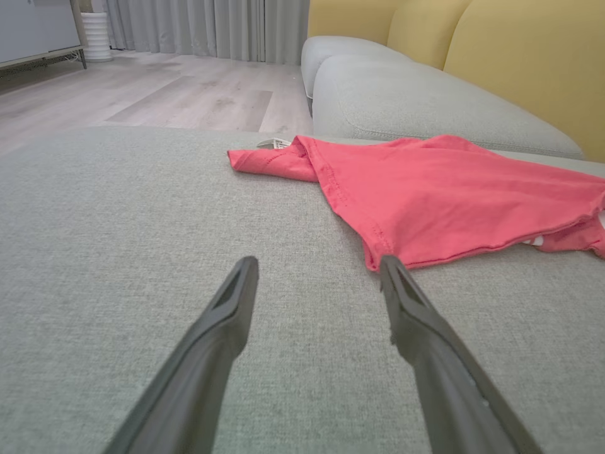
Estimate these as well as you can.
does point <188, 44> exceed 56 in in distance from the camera Yep
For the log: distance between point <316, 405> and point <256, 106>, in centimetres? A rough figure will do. 195 cm
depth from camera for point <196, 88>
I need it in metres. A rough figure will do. 2.12 m
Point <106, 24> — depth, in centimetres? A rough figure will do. 263 cm
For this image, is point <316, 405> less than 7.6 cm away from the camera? Nope
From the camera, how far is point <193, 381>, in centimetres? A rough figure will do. 6 cm
